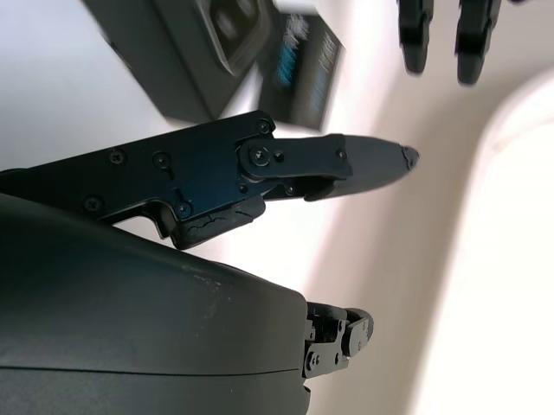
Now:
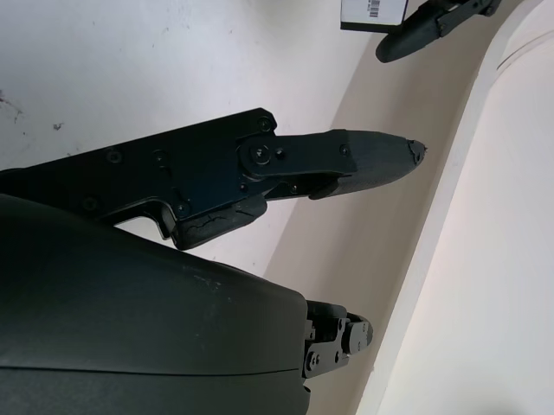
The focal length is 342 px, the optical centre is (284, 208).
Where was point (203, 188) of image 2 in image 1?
on the gripper
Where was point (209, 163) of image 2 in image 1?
on the gripper
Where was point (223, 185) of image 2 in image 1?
on the gripper
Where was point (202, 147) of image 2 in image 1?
on the gripper
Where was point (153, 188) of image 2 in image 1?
on the gripper
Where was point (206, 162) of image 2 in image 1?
on the gripper
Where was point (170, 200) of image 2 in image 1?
on the gripper
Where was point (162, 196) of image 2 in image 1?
on the gripper
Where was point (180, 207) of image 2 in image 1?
on the gripper
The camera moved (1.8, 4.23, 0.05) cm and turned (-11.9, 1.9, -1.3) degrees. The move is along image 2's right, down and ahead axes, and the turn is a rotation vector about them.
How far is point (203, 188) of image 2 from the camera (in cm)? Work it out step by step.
Same point in image 1: it moves with the camera, so can't triangulate
Depth by eye ≈ 7.6 cm
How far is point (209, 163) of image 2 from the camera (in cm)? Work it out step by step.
Same point in image 1: it moves with the camera, so can't triangulate
Depth by eye ≈ 7.8 cm
